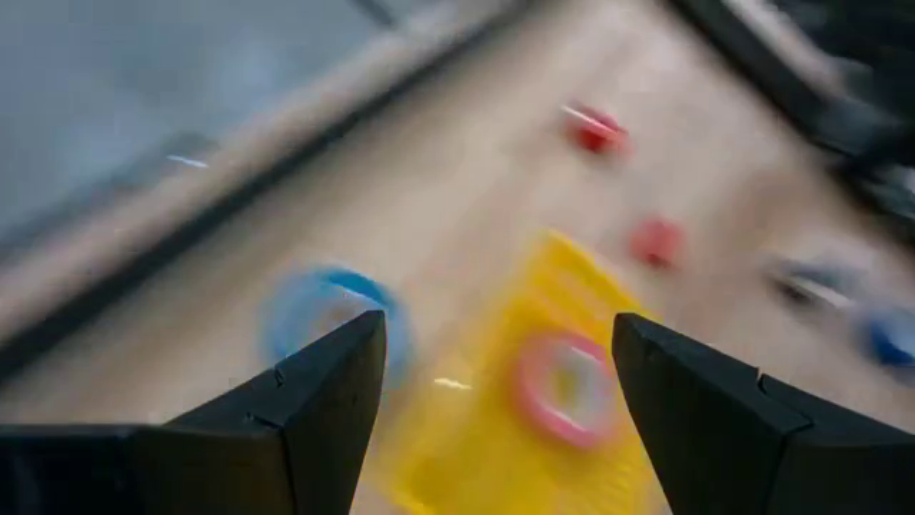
end effector lateral offset to the yellow basket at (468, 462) ... Left: 0.7 centimetres
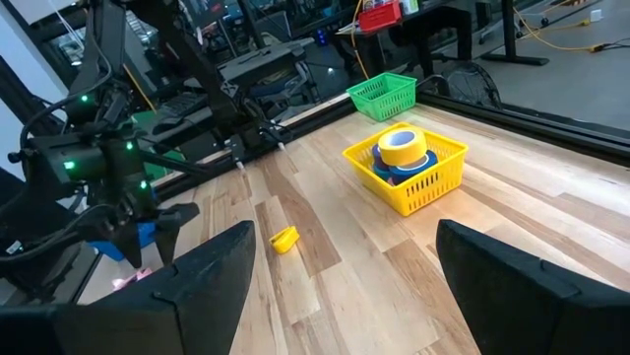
end effector lateral offset to the yellow basket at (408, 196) ... Right: 9.5 centimetres
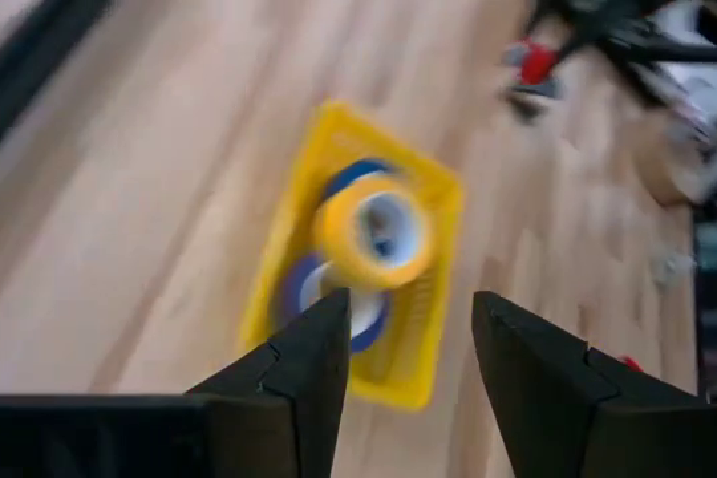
end effector lateral offset to the yellow basket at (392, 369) ... Left: 0.1 centimetres
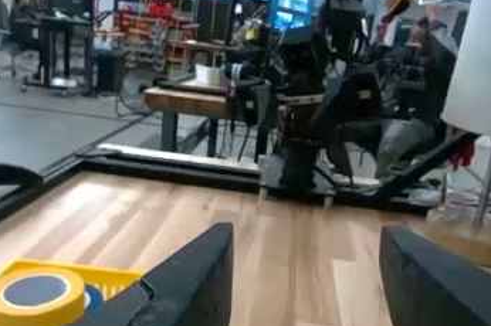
end effector lateral offset to the yellow basket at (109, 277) ... Left: 13.9 centimetres
